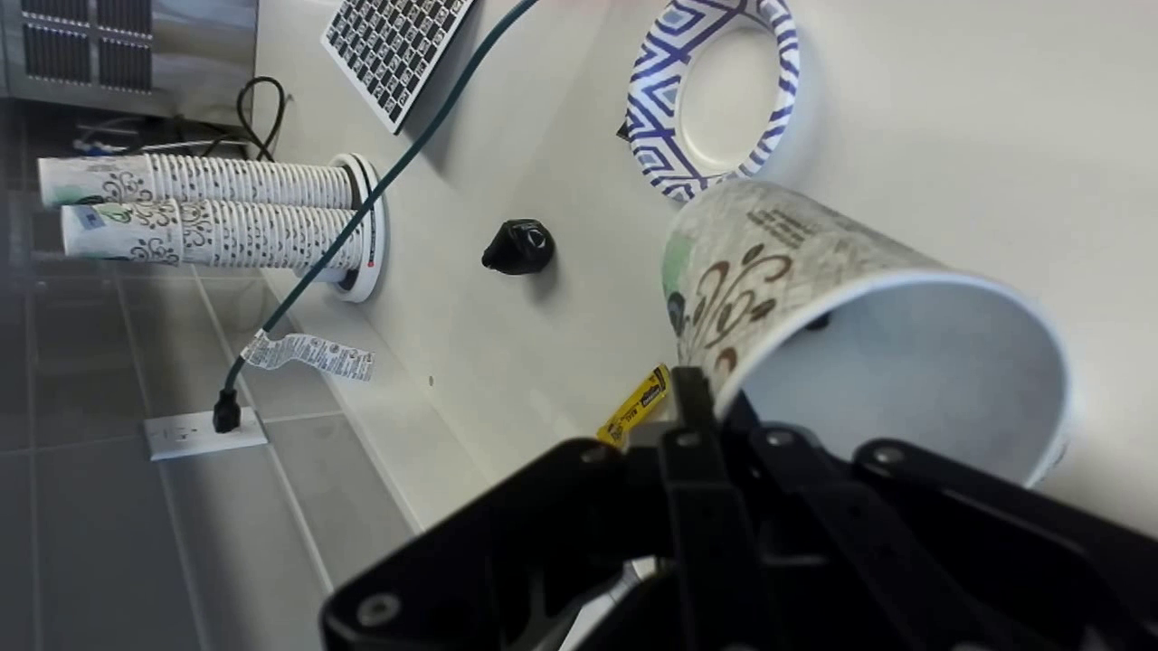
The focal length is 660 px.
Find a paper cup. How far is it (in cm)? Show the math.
Position in the image: (110, 231)
Edge pixels: (120, 203), (123, 259)
Apparent size = √((123 - 120)² + (259 - 203)²) = 56 px
Real size ≈ 7.4 cm
Depth = focal length × real size / apparent size = 660 × 7.4 / 56 = 87.2 cm
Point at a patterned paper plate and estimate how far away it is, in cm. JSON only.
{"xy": [661, 60], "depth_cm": 52.4}
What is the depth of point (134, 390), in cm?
82.4
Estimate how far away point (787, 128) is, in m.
0.460
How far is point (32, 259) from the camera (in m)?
1.045
